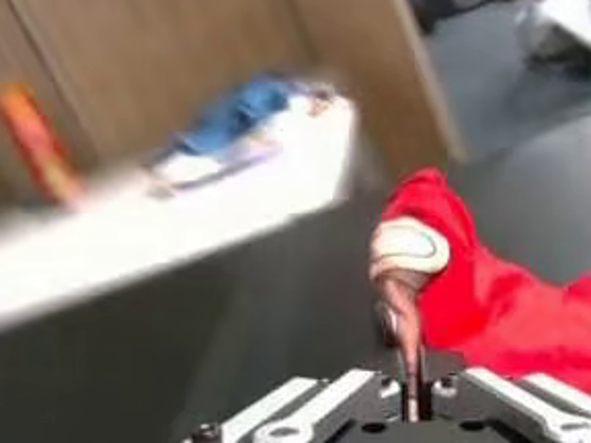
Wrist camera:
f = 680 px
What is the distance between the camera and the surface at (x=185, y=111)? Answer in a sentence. The estimated depth of the surface at (x=185, y=111) from the camera is 1455 millimeters.
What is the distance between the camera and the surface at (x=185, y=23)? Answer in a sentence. The estimated depth of the surface at (x=185, y=23) from the camera is 1392 millimeters.
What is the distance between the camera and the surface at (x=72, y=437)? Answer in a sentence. The estimated depth of the surface at (x=72, y=437) from the camera is 469 millimeters.
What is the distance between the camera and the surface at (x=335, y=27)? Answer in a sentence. The estimated depth of the surface at (x=335, y=27) from the camera is 1220 millimeters.
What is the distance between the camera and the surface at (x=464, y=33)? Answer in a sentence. The estimated depth of the surface at (x=464, y=33) from the camera is 5089 millimeters.
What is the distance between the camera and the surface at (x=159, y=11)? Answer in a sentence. The estimated depth of the surface at (x=159, y=11) from the camera is 1381 millimeters.
